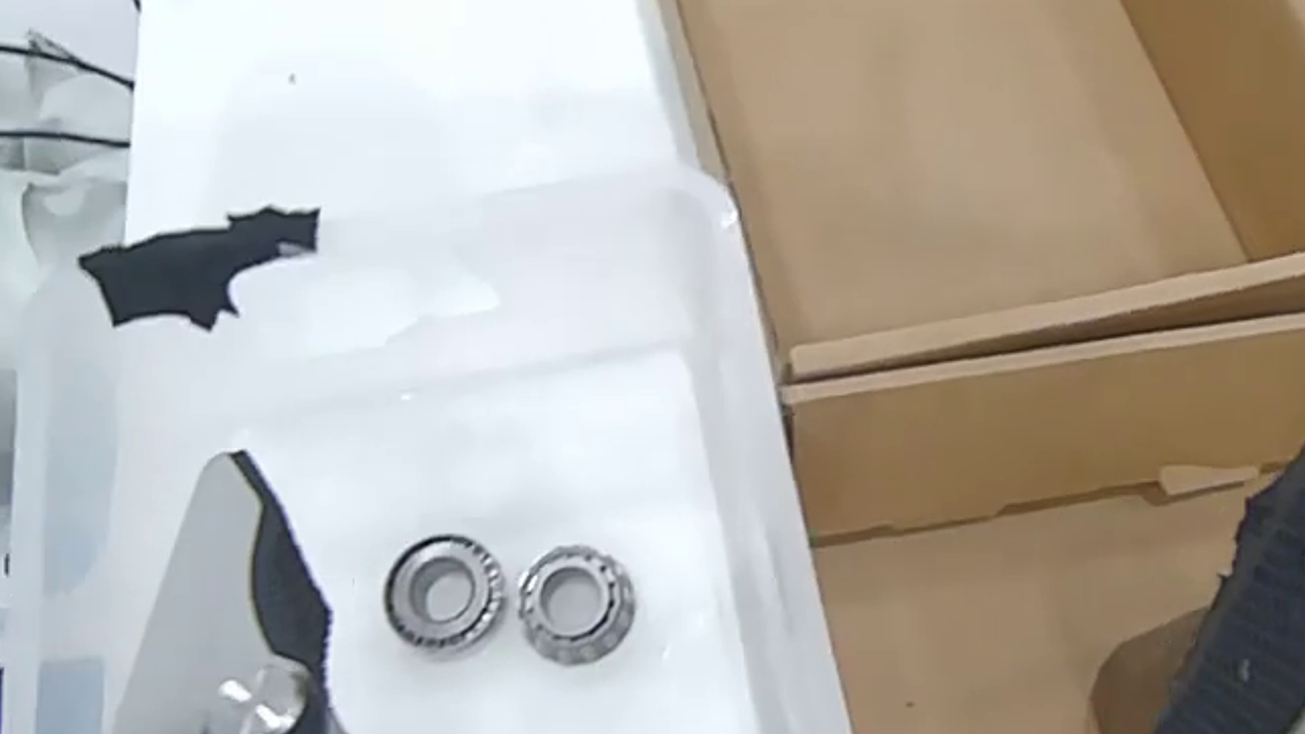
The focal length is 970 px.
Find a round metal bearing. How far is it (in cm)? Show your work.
Position in the image: (442, 593)
Edges: (386, 593), (503, 593)
Size in pixels = 503 - 386 = 117 px
True size ≈ 3.7 cm
Distance from the camera = focal length * true size / size in pixels = 970 * 3.7 / 117 = 30.7 cm
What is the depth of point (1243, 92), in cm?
36.2
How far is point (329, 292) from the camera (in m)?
0.287
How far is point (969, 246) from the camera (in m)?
0.373
